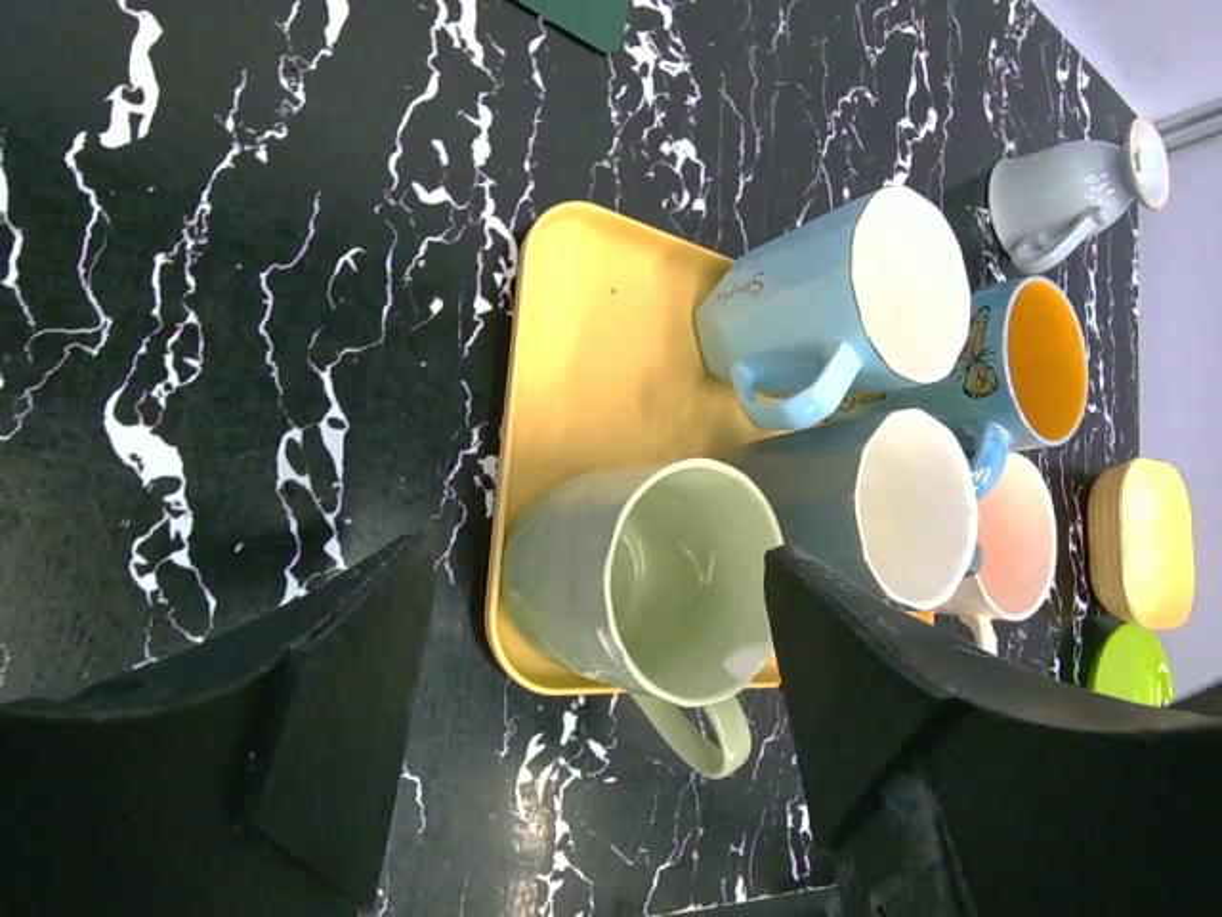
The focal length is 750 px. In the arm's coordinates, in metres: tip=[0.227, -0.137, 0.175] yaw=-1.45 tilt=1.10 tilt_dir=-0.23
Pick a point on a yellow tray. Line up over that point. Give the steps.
Yellow tray: at (613, 390)
Spot straight below the gripper: (361, 556)
Error right in the image ≈ 0.113 m
Error up in the image ≈ 0.079 m
Image right, in the arm's axes = (cos(yaw), sin(yaw)) = (cos(-1.45), sin(-1.45)) = (0.121, -0.993)
Image up, in the arm's axes = (-sin(yaw), cos(yaw)) = (0.993, 0.121)
Move = error right × image right + error up × image up = 0.113 × (0.121, -0.993) + 0.079 × (0.993, 0.121) = (0.092, -0.103) m
Target = tip + move = (0.227, -0.137) + (0.092, -0.103) = (0.319, -0.240) m
Length of the move = √(0.092² + (-0.103)²) = 0.138 m
Lined up before the move (within 0.02 m)? 0.138 ≥ 0.02, so no
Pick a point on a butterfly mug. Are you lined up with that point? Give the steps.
Butterfly mug: at (1028, 344)
Spot straight below the gripper: (361, 556)
Error right in the image ≈ 0.317 m
Error up in the image ≈ 0.117 m
Image right, in the arm's axes = (cos(yaw), sin(yaw)) = (cos(-1.45), sin(-1.45)) = (0.121, -0.993)
Image up, in the arm's axes = (-sin(yaw), cos(yaw)) = (0.993, 0.121)
Move = error right × image right + error up × image up = 0.317 × (0.121, -0.993) + 0.117 × (0.993, 0.121) = (0.155, -0.301) m
Target = tip + move = (0.227, -0.137) + (0.155, -0.301) = (0.382, -0.438) m
Length of the move = √(0.155² + (-0.301)²) = 0.339 m
Lined up (within 0.02 m)? 0.339 ≥ 0.02, so no
